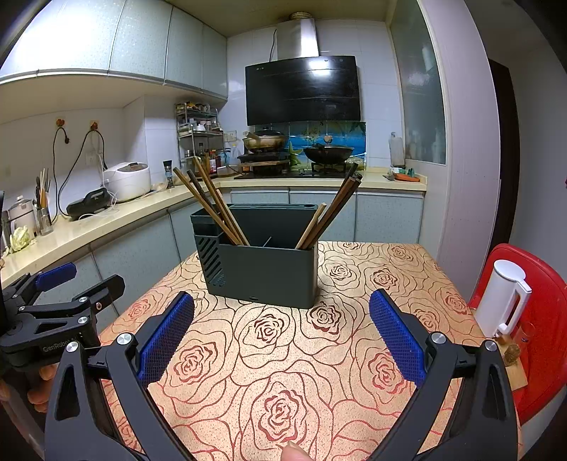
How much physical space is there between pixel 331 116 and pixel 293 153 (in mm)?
431

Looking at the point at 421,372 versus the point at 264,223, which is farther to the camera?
the point at 264,223

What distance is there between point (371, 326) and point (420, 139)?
3.960ft

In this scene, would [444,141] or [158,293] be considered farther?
[444,141]

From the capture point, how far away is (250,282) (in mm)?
368

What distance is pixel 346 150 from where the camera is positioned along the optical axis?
121.6 cm

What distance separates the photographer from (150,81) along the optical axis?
2.732ft

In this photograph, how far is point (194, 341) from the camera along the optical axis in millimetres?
288

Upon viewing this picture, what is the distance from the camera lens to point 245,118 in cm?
163.9

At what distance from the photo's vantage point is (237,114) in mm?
1640

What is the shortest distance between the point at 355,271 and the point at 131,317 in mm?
480

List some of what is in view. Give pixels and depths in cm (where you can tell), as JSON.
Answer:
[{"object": "white kettle", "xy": [503, 298]}, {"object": "rose-patterned table", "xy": [284, 372], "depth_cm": 23.9}, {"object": "dark grey utensil holder", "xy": [262, 270], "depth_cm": 34.9}, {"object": "red chair", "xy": [542, 337]}]

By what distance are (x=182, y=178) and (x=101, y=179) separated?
1.278 meters

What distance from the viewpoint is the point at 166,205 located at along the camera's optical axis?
2.867ft

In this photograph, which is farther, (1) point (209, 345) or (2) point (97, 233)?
(2) point (97, 233)

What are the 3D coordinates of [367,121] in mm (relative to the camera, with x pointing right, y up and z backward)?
(640, 829, -1395)

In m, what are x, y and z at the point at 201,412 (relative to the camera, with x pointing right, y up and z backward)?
(-0.093, -0.208, -0.176)

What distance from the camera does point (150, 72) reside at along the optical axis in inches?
31.44
